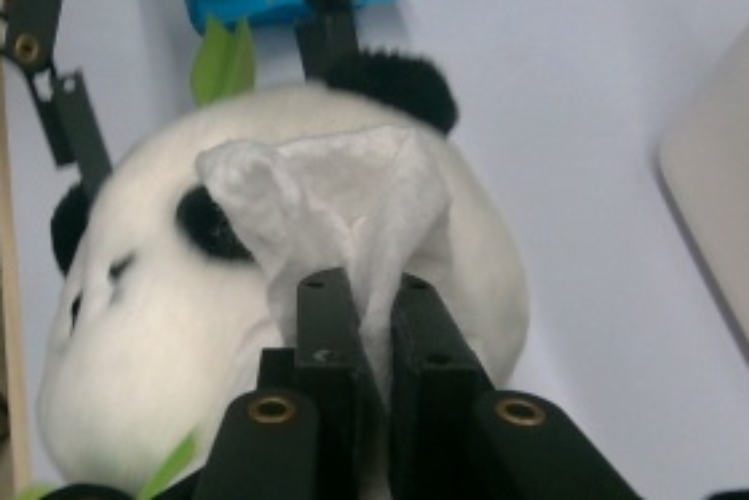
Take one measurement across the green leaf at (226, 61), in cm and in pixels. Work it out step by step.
Actual size ≈ 1.9 cm
Endpoints: (196, 61), (255, 61)
Size in the image = 255 - 196 = 59 px
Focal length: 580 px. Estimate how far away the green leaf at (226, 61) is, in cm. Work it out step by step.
Distance = focal length · actual size / size in the image = 580 · 1.9 / 59 = 18.7 cm
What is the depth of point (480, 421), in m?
0.069
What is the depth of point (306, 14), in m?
0.328
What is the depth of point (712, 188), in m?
0.262
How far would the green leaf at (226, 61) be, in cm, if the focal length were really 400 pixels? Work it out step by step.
Distance = focal length · actual size / size in the image = 400 · 1.9 / 59 = 12.9 cm
